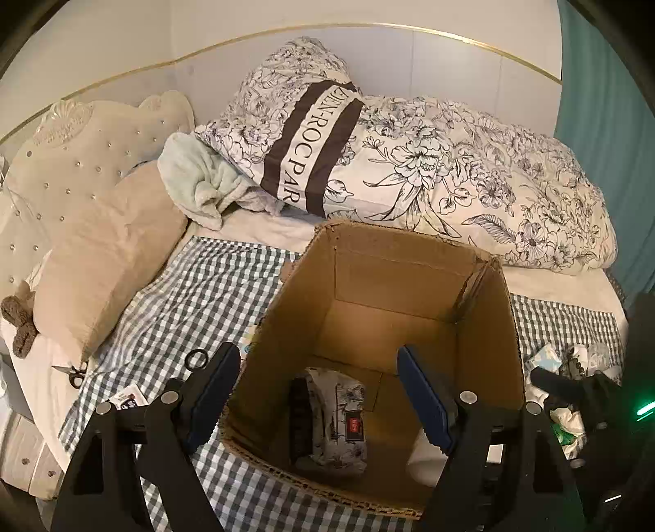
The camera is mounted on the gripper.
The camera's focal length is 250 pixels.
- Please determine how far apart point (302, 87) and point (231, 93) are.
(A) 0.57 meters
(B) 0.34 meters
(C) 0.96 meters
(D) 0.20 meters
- C
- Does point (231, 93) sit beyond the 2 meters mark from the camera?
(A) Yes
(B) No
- B
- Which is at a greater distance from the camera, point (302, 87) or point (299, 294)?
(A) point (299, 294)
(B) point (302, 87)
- B
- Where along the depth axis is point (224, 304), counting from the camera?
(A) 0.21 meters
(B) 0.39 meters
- B
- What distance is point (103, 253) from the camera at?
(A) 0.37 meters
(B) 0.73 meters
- A
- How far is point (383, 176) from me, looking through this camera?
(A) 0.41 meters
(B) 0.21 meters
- A
